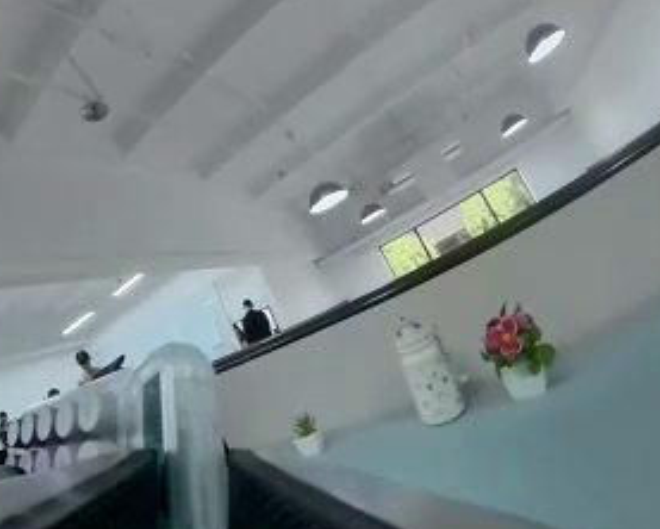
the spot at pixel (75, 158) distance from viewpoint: 279.4 cm.
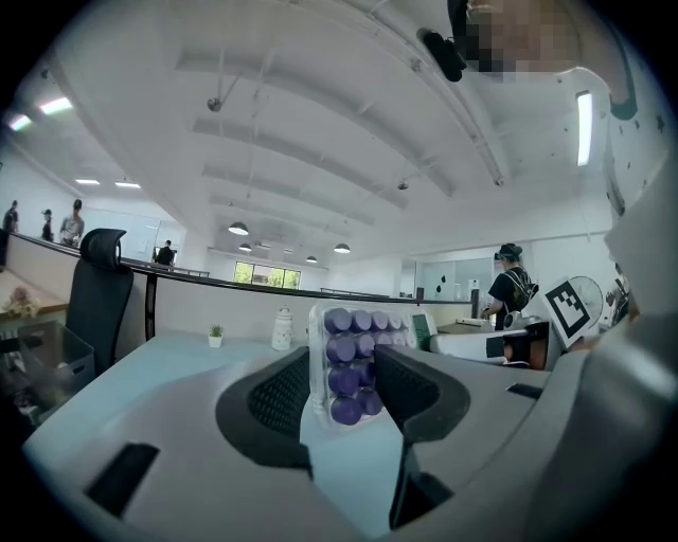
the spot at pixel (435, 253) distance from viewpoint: 362.2 cm.
